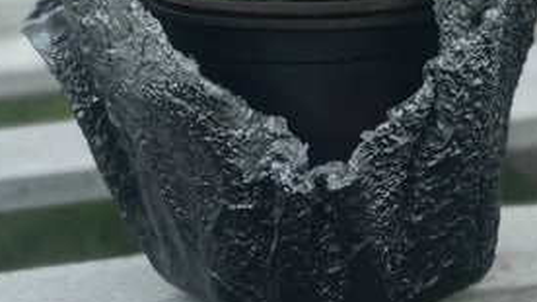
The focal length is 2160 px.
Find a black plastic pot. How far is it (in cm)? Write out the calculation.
Pixel: (306, 49)
Opposite edges: (150, 6), (423, 69)
Size in pixels = sqrt((423 - 150)^2 + (69 - 6)^2) = 280 px
Actual size: about 14.6 cm
Depth = focal length * actual size / size in pixels = 2160 * 14.6 / 280 = 112.6 cm
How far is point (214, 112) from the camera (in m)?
1.073
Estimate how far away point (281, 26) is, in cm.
111.0
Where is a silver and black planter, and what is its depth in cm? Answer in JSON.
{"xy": [423, 143], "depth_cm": 108.5}
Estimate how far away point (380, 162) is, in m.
1.076
